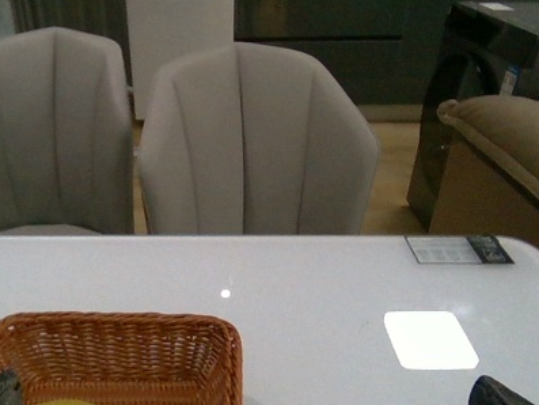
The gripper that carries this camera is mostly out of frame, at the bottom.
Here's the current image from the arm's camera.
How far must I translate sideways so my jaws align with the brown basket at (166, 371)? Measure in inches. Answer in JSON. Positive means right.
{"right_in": -1.7}

